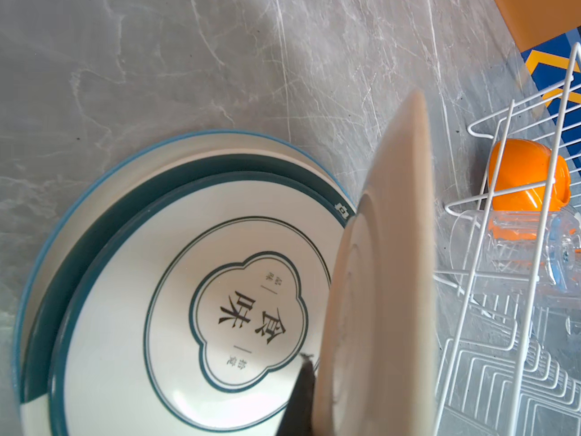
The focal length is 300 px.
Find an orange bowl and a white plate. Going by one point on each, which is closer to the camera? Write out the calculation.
Orange bowl: pixel (526, 155), depth ≈ 34.8 cm
White plate: pixel (199, 305), depth ≈ 17.0 cm
Compare the depths: 17.0 < 34.8
Answer: white plate
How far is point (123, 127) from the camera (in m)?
0.17
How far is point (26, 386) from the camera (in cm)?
12.0
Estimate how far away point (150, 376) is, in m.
0.15
